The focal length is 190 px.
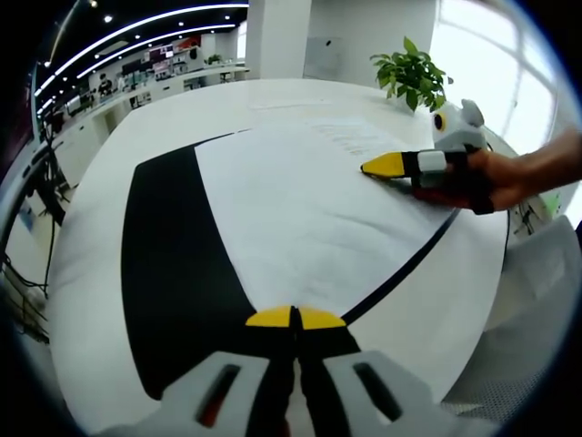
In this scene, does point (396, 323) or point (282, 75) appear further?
point (282, 75)

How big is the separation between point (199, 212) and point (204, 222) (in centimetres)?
1.5

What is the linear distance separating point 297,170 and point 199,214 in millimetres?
122

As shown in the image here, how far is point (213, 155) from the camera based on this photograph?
246mm

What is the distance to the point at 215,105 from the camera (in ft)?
1.466

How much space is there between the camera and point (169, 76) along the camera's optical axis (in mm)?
2704

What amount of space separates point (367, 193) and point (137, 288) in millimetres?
248

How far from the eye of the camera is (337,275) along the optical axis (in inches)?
5.44

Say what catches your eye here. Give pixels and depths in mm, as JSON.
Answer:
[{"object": "black cover", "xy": [173, 265], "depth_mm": 134}, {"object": "blank page", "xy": [300, 209], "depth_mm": 181}]

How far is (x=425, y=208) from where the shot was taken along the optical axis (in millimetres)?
194

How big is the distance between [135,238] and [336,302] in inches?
7.72

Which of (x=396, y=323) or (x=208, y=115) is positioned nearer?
(x=396, y=323)

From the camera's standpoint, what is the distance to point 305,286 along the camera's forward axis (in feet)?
0.433

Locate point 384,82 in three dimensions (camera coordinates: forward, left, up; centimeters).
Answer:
(67.3, -43.7, 65.3)

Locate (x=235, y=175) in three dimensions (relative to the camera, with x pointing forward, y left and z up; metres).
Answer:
(0.215, 0.069, 0.051)

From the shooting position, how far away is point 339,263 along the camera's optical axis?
0.145 m

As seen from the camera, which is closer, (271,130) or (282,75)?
(271,130)

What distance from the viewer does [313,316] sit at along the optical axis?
0.292 ft
